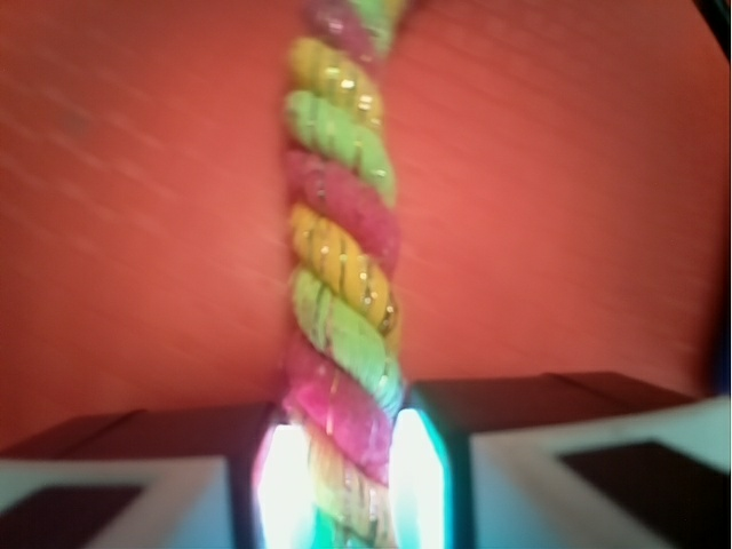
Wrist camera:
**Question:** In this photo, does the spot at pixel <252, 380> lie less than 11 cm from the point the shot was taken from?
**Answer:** yes

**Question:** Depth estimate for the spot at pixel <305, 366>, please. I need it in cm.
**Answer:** It's roughly 6.4 cm from the lens.

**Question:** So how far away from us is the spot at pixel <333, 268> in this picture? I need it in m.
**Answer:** 0.062 m or so.

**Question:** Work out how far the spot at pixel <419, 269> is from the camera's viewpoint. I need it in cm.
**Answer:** Maybe 7.4 cm.

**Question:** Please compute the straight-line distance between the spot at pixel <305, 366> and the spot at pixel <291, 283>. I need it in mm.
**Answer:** I'd say 15 mm.

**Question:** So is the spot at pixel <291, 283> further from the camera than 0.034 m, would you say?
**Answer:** yes

